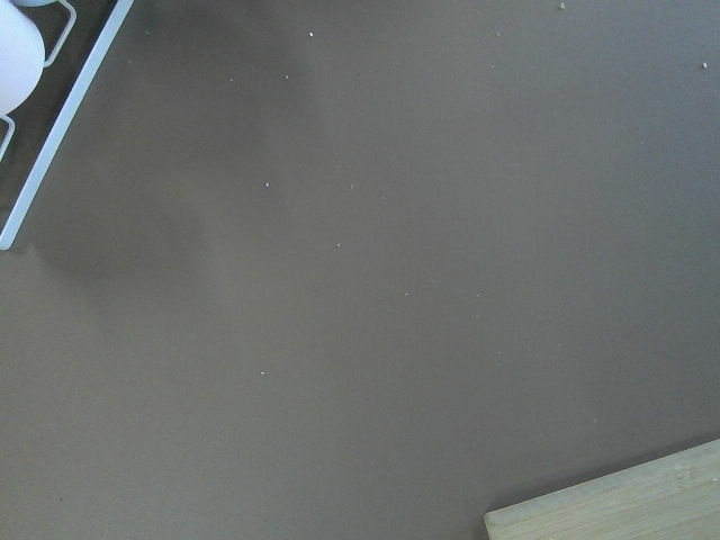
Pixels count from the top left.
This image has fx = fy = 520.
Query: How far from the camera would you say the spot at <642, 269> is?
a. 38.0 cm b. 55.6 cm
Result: a
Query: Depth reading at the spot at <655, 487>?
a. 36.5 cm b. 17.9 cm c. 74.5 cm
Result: a
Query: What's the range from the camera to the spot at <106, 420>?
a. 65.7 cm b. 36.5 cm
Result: b
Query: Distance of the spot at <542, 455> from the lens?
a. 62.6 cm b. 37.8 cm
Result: b
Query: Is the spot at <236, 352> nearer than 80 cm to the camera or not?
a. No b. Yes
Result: b
